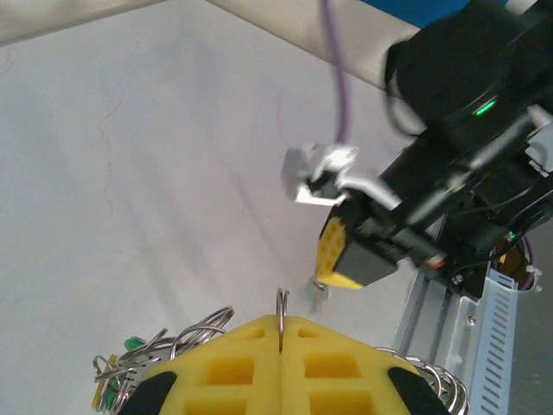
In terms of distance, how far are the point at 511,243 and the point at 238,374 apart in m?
0.456

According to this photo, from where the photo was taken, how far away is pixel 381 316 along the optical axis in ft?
1.242

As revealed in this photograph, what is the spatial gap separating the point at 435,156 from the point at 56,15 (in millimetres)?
713

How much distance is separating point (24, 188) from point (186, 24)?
0.494m

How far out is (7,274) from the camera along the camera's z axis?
32.0 cm

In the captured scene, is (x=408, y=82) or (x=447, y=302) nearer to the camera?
(x=408, y=82)

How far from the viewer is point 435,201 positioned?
0.237 metres

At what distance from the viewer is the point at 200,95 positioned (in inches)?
22.13

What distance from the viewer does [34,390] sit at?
0.270 m

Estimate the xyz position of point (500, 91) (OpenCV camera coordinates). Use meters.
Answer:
(0.114, -0.059, 0.171)

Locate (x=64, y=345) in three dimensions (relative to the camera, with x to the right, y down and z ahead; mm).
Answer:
(-186, 121, 294)

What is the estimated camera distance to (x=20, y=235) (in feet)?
1.140

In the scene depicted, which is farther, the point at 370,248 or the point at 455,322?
the point at 455,322

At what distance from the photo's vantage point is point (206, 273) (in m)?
0.366

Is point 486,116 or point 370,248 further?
point 370,248

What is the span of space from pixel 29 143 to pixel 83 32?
0.981 feet

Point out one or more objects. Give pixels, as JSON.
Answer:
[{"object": "keyring", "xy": [281, 300]}]

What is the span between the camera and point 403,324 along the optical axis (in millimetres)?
377
